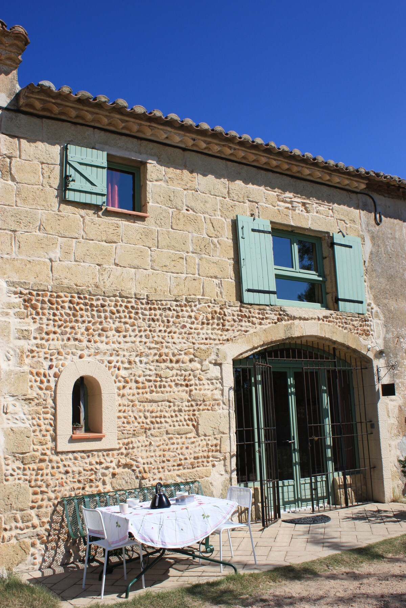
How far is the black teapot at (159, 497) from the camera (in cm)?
465.6
